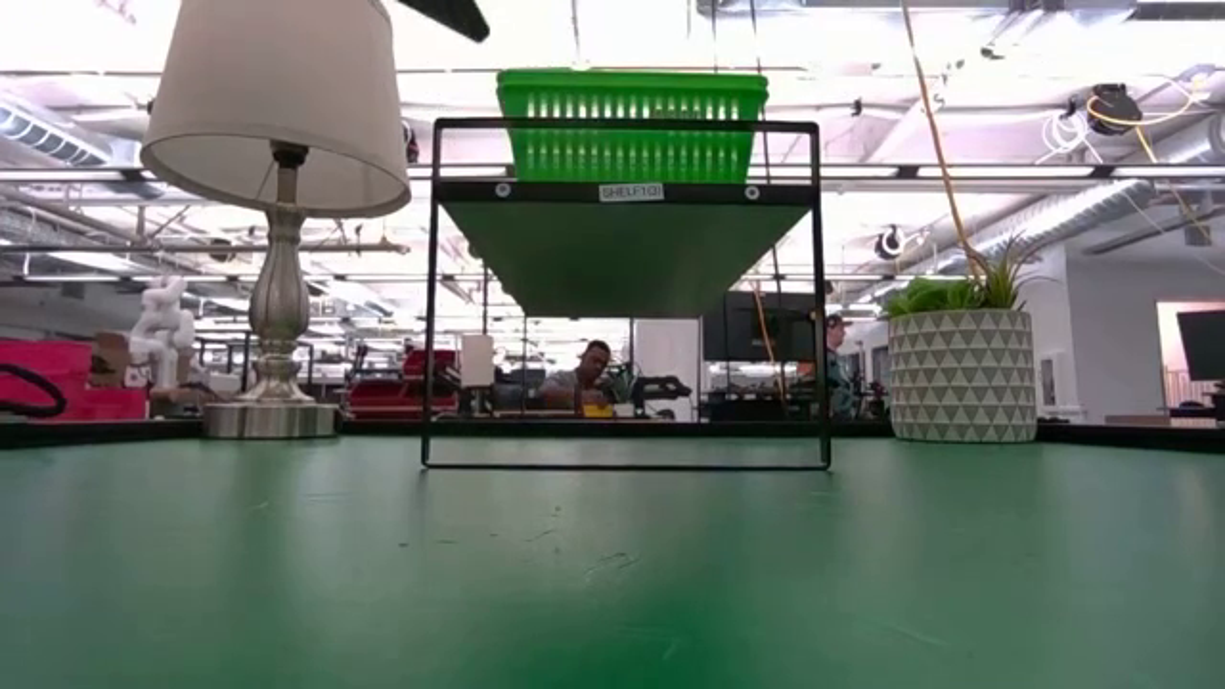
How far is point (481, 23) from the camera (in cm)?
37.1
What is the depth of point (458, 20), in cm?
36.6
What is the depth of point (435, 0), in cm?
35.8
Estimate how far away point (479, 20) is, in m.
0.370
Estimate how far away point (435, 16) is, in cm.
37.8
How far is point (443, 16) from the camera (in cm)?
36.2
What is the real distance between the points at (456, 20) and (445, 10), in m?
0.008
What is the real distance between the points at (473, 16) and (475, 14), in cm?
0.2
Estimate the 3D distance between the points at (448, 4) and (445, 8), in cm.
0.3
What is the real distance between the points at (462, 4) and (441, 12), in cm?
1.3
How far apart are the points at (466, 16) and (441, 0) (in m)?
0.015
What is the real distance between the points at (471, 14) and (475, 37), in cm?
1.2
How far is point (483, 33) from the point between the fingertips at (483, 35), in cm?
0.8
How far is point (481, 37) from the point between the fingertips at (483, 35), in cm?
0.8
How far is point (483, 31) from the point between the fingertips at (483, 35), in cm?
0.8
